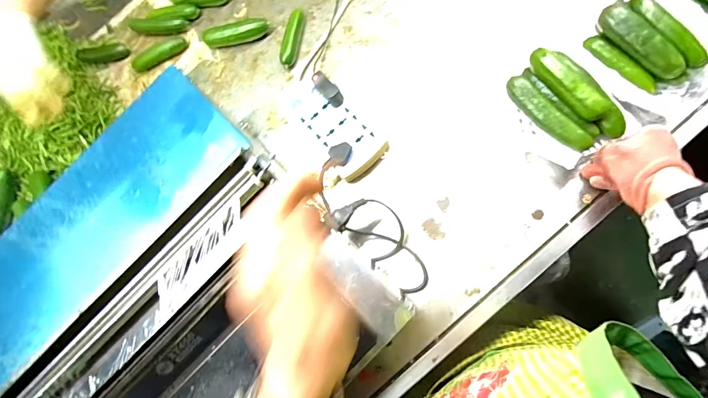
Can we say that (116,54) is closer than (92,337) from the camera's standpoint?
No

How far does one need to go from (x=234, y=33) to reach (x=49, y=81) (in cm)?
29.4

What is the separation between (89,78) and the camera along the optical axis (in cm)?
68.1

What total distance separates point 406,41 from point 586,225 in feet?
1.29

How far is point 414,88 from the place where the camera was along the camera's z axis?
0.53 metres

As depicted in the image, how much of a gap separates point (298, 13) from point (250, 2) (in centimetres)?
13.6

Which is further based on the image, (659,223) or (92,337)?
(92,337)

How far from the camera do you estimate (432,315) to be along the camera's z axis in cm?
46.2

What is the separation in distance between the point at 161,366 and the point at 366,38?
57.1 cm

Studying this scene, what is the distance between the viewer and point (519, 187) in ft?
1.58

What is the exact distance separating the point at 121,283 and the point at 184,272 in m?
0.08

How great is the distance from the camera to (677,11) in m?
0.45

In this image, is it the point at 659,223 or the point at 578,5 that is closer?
the point at 659,223

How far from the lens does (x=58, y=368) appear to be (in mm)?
374

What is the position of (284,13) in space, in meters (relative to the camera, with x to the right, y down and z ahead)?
(-0.131, -0.350, 0.620)

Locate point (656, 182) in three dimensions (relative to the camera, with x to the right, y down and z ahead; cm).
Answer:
(30.5, -1.7, 33.2)

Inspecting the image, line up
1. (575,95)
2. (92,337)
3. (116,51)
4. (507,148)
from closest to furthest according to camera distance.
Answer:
(92,337)
(575,95)
(507,148)
(116,51)

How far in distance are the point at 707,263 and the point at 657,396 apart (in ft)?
0.41

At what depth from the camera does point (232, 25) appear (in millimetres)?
600

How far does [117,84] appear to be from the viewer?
2.191 feet

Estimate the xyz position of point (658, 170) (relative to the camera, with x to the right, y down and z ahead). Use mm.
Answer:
(312, -29, 338)

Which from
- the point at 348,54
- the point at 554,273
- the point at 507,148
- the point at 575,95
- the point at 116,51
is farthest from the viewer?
the point at 554,273

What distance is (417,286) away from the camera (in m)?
0.47
